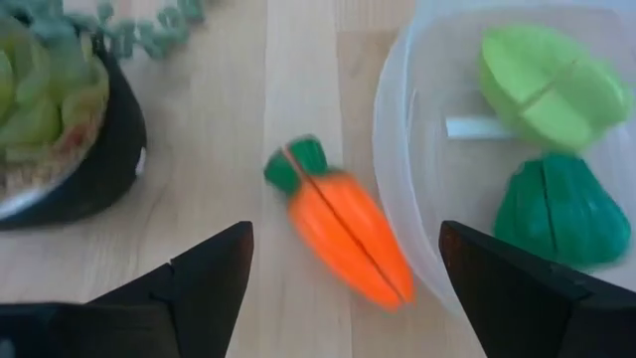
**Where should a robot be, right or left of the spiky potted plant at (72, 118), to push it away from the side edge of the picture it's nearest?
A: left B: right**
A

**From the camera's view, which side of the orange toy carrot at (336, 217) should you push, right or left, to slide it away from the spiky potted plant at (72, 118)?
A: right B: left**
B

